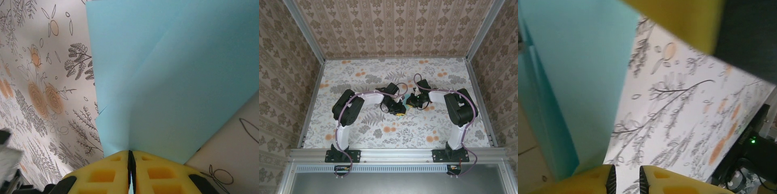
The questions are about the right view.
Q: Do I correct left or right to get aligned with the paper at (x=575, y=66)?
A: left
